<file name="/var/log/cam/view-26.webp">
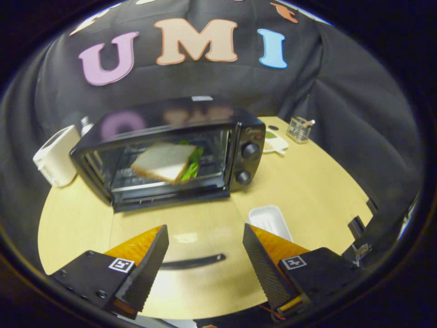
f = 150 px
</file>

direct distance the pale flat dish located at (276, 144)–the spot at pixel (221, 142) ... 0.32 meters.
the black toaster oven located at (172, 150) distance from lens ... 0.30 meters.
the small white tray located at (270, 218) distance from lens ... 0.28 meters.
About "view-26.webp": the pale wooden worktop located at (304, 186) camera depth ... 0.37 meters.
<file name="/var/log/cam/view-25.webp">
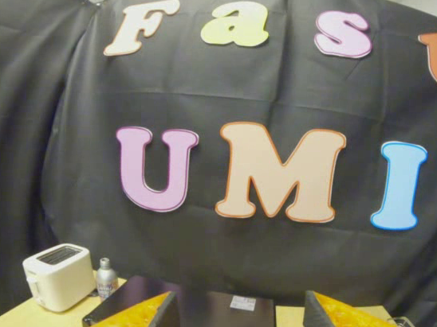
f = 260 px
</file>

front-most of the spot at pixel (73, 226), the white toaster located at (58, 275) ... The white toaster located at (58, 275).
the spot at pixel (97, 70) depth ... 0.89 meters.
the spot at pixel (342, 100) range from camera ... 0.69 meters.
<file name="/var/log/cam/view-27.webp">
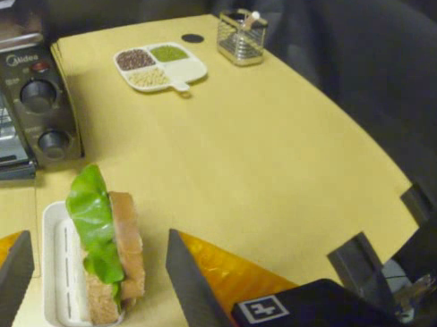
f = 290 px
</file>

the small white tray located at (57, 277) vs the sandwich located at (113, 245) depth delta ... 0.05 meters.
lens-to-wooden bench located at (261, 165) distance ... 0.38 meters.
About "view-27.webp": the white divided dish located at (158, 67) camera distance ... 0.50 meters.
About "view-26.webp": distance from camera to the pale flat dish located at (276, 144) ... 0.53 meters.
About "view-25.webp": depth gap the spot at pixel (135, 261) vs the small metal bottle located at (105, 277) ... 0.24 meters.
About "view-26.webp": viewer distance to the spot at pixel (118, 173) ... 0.30 meters.
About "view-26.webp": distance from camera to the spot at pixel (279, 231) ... 0.25 meters.
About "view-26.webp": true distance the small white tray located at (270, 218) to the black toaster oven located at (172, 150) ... 0.26 meters.
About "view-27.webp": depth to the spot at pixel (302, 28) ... 0.85 meters.
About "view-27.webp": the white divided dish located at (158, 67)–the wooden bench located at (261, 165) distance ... 0.29 meters.
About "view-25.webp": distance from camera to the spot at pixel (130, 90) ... 0.86 meters.
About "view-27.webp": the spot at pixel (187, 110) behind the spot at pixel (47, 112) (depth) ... 0.20 meters.
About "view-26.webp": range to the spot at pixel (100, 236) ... 0.22 meters.
